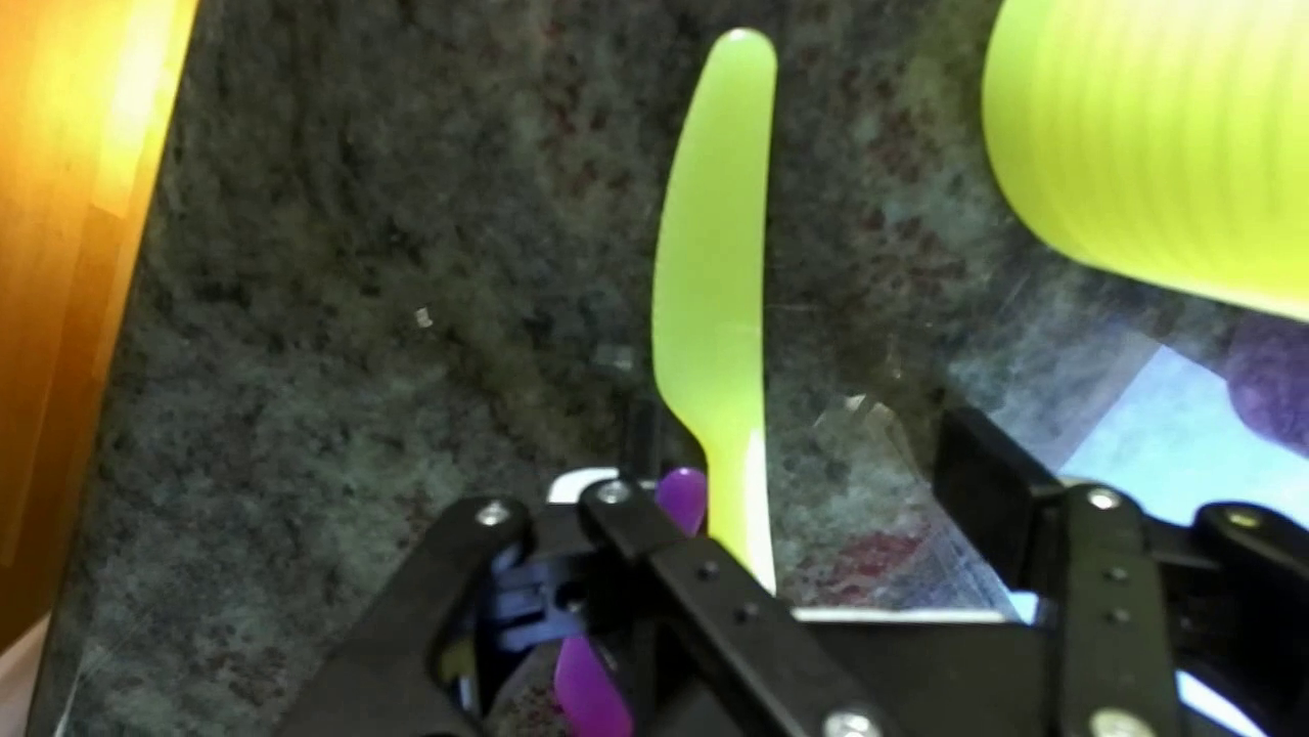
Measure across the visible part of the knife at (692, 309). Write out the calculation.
Physical span ≈ 2.3 cm
Edge pixels: (652, 309), (763, 310)
Span in pixels = √((763 − 652)² + (310 − 309)²) = 111 px
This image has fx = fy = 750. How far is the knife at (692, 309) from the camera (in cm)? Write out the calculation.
Depth = focal length × physical span / span in pixels = 750 × 2.3 / 111 = 15.5 cm
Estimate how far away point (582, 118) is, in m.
0.141
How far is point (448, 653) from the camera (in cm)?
8.9
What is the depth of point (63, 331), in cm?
113.5
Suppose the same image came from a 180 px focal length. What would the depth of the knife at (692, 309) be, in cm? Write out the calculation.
Depth = focal length × physical span / span in pixels = 180 × 2.3 / 111 = 3.7 cm
